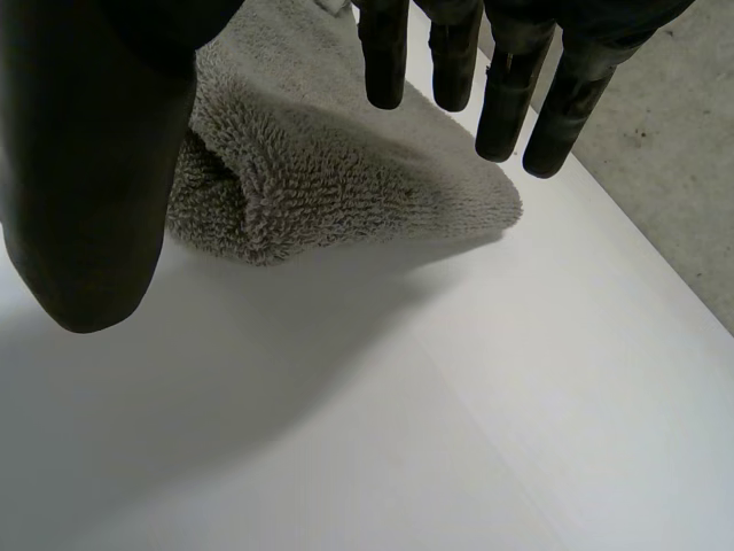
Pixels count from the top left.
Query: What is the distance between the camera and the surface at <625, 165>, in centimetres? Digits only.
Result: 60.2
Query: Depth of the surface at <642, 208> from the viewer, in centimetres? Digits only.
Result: 60.2
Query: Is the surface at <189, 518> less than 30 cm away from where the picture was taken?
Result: Yep.
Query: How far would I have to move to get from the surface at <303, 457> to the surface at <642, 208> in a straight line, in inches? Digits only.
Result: 23.2
